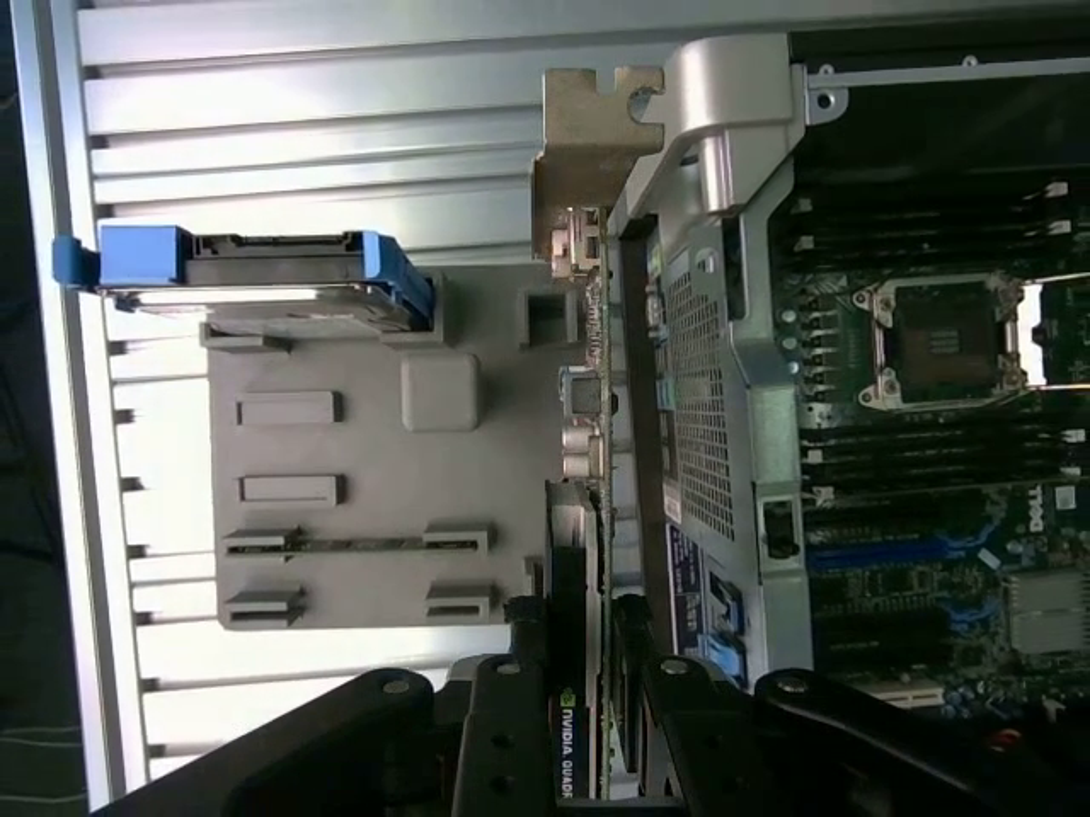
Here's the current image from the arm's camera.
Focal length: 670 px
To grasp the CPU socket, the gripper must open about 82 mm.
